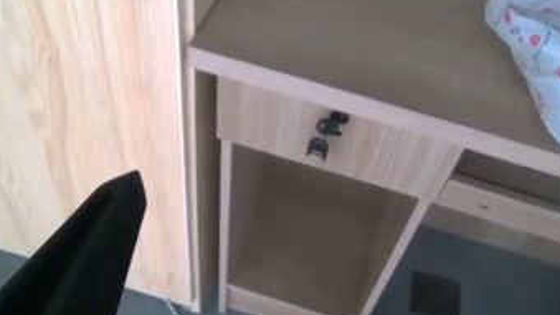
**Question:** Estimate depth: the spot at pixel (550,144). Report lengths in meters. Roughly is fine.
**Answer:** Around 0.57 m.

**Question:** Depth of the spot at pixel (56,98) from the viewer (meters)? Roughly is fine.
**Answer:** Around 0.70 m.

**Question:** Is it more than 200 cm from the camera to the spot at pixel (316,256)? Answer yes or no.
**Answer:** No.

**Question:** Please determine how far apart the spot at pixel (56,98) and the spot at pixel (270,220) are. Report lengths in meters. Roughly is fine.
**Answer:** Around 0.53 m.

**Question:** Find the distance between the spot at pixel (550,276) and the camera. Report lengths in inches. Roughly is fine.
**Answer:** Around 49 in.

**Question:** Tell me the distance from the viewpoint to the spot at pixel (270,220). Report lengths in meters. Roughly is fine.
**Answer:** Around 1.12 m.

